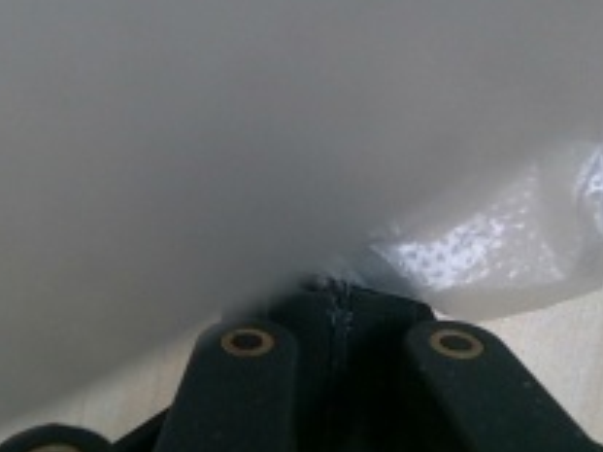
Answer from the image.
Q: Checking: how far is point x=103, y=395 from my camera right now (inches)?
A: approximately 5.4 inches
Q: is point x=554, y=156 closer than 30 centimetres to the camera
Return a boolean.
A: true
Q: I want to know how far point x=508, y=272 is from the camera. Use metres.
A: approximately 0.135 metres
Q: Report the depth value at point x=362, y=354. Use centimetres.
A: approximately 8.8 centimetres
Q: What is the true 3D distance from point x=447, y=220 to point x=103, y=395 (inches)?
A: approximately 3.2 inches
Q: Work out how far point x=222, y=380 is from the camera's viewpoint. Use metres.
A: approximately 0.070 metres
